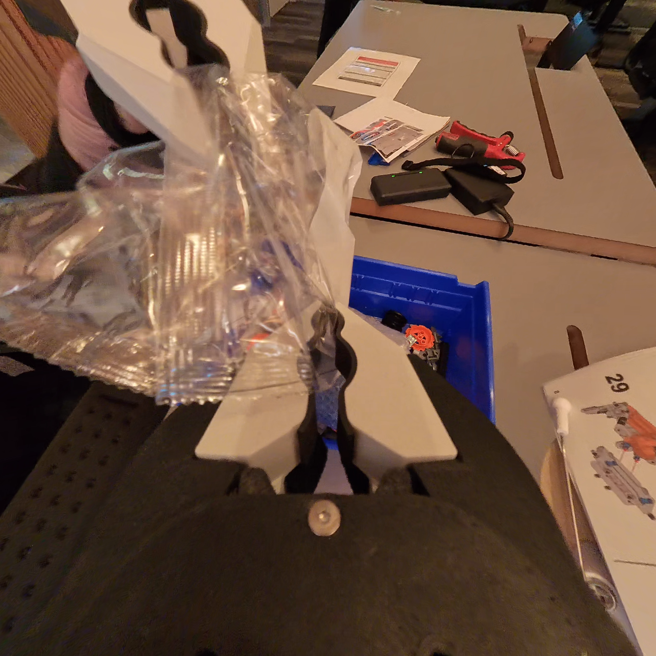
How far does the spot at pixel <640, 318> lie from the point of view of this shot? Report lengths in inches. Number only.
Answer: 16.1
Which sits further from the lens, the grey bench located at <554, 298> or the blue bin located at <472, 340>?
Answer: grey bench
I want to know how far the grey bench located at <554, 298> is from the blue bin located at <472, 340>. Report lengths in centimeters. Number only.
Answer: 23.2
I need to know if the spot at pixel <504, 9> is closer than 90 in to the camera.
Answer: Yes.
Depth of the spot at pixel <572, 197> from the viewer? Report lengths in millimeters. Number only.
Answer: 491
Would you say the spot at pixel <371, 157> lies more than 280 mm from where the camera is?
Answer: Yes.
